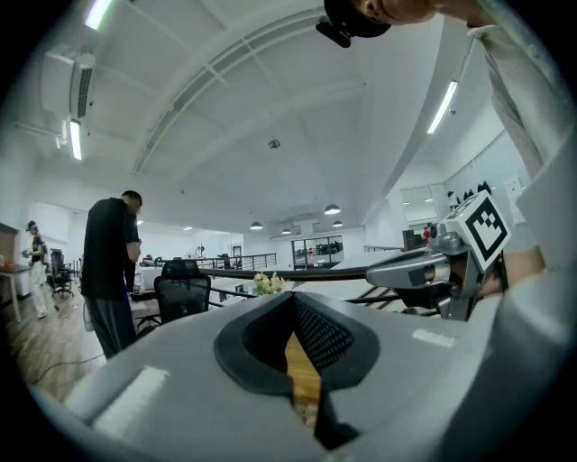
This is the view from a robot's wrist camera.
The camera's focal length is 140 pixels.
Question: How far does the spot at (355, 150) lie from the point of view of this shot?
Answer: 2947 mm

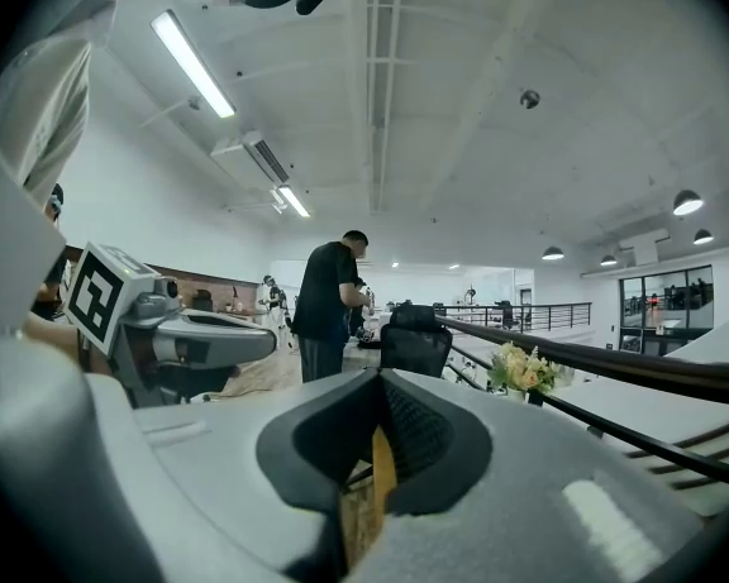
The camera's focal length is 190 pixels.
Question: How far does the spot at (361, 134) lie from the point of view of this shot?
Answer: 2066 mm

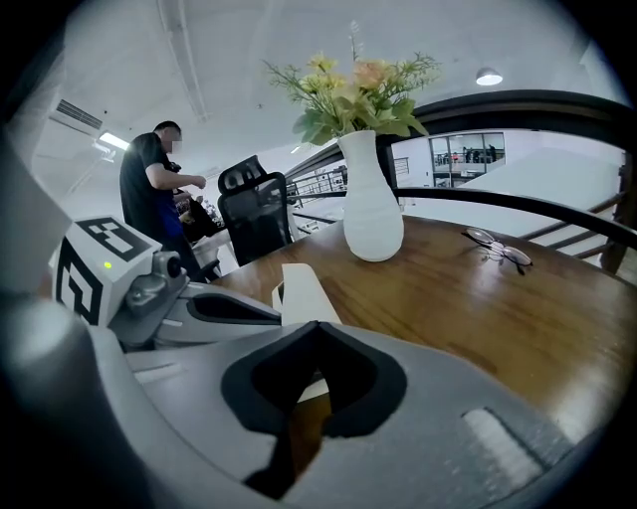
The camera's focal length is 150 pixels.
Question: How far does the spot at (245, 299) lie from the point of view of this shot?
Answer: 135 mm

